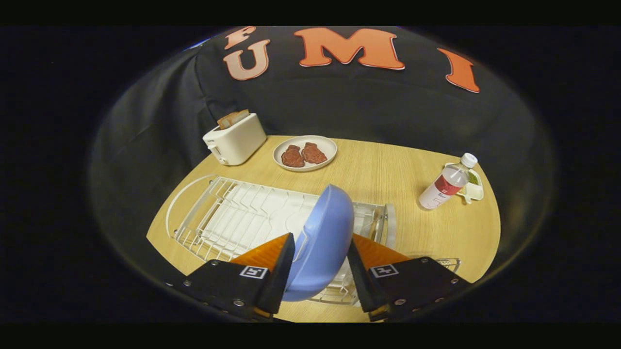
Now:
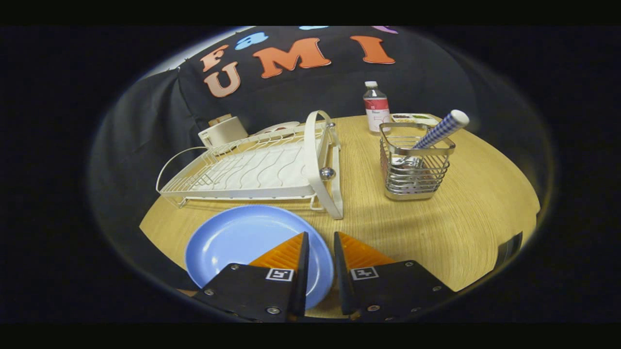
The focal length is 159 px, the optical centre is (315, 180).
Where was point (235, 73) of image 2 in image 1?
[264, 54]
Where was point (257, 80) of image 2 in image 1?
[293, 66]
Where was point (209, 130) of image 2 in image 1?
[218, 137]
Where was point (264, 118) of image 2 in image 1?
[292, 118]
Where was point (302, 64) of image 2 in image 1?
[362, 59]
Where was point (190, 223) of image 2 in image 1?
hidden
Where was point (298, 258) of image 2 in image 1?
on the gripper
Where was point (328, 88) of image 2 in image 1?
[386, 102]
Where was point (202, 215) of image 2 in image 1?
hidden
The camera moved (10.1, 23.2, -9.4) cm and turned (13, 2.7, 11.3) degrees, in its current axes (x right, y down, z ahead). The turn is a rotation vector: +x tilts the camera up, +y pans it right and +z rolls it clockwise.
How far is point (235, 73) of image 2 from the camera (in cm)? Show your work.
Same point in image 1: (264, 54)
Lens distortion: too large to triangulate
Estimated depth ≈ 55.5 cm
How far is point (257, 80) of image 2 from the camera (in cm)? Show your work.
Same point in image 1: (293, 66)
Lens distortion: too large to triangulate
Estimated depth ≈ 58.2 cm
